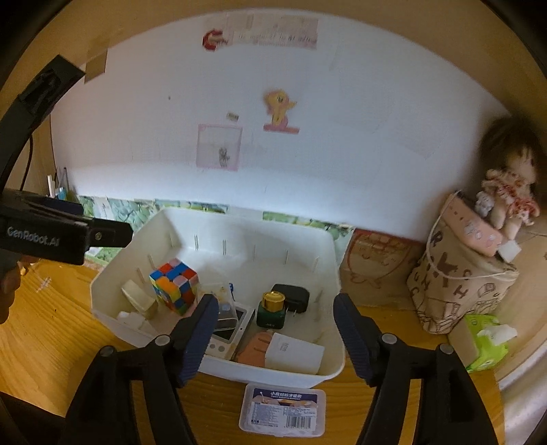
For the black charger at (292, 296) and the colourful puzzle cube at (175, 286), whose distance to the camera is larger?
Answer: black charger
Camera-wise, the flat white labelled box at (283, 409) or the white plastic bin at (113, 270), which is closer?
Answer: flat white labelled box
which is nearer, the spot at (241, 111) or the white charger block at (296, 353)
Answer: white charger block at (296, 353)
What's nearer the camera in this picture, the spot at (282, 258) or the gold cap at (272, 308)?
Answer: gold cap at (272, 308)
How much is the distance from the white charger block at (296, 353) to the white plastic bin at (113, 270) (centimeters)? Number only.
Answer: 26.5
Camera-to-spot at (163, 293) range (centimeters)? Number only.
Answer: 25.7
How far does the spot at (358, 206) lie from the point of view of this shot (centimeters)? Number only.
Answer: 32.1
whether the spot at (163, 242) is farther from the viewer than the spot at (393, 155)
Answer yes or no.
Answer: yes
